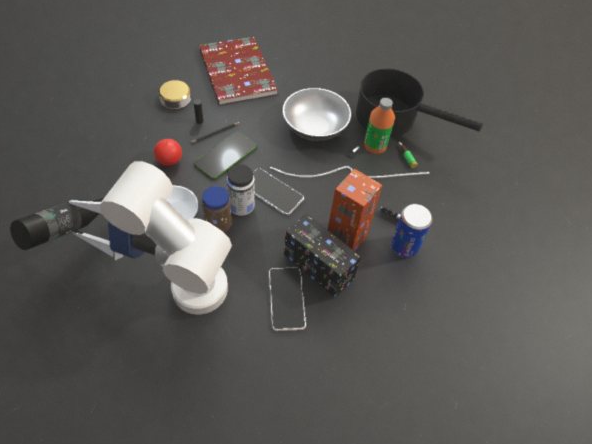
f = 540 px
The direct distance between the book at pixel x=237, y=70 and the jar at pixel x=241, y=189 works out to 20.1 in.
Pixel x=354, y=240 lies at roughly 45.8 in from the camera.
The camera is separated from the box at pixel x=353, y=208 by 42.8 in.
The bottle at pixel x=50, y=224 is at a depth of 40.4 in.
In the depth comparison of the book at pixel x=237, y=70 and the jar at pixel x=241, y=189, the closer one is the jar.
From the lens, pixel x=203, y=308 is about 43.0 in away.
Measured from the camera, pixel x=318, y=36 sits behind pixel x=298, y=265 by 19.0 in.
